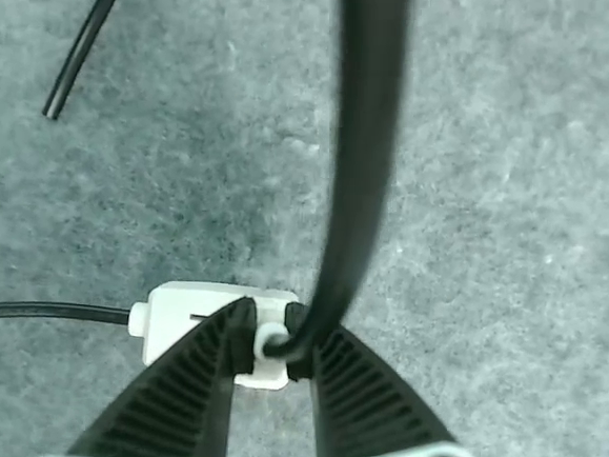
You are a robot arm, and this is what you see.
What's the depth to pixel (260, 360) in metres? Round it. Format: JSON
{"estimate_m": 0.12}
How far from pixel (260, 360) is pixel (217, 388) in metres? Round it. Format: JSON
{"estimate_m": 0.02}
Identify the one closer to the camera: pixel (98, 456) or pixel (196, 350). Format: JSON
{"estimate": "pixel (98, 456)"}
